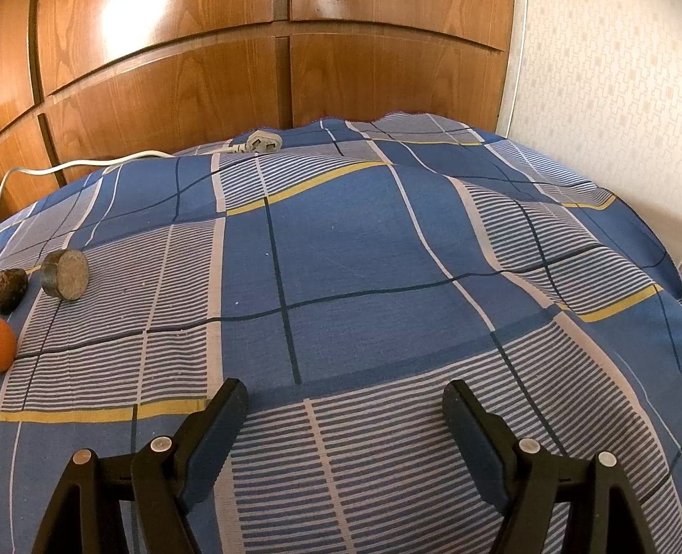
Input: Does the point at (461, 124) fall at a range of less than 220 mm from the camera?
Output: no
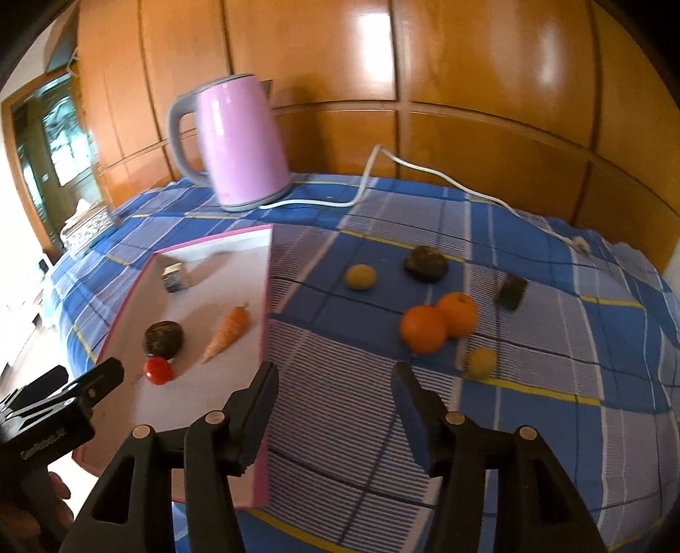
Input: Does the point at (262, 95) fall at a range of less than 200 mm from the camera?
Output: no
